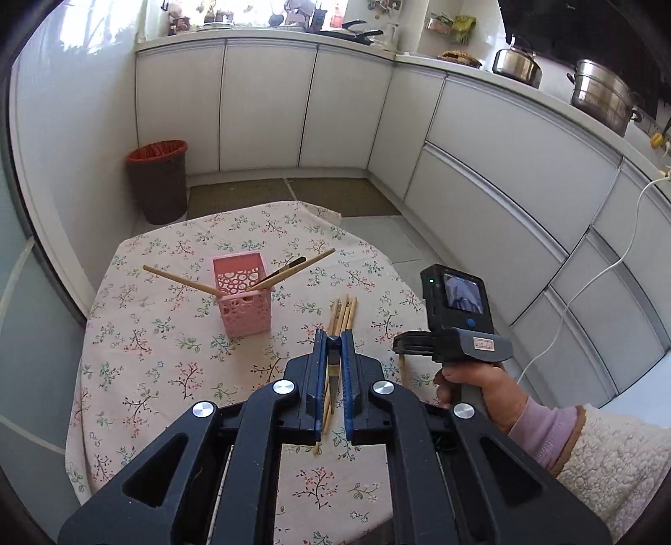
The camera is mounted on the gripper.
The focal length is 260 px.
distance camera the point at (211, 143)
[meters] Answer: Around 0.967 meters.
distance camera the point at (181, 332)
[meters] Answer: Around 0.333 meters.
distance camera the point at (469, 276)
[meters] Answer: Around 0.283 meters.
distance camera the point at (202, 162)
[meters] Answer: Around 1.017 meters.
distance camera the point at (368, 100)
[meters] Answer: Around 1.071 meters.
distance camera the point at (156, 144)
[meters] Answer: Around 0.796 meters.
